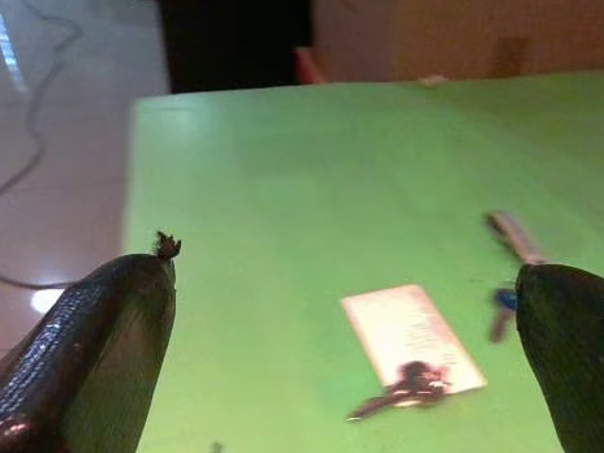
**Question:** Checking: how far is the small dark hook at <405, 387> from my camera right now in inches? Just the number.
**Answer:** 11.0

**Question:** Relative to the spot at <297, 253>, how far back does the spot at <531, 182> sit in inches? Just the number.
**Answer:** 3.4

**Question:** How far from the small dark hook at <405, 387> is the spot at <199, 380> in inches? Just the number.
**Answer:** 4.3

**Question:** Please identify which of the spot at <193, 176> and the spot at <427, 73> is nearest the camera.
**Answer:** spot at <193, 176>

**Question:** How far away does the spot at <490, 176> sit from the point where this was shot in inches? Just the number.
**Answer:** 18.4

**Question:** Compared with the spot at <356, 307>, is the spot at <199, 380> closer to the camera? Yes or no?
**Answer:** Yes.

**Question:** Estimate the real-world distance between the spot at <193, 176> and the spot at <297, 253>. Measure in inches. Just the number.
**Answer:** 5.4

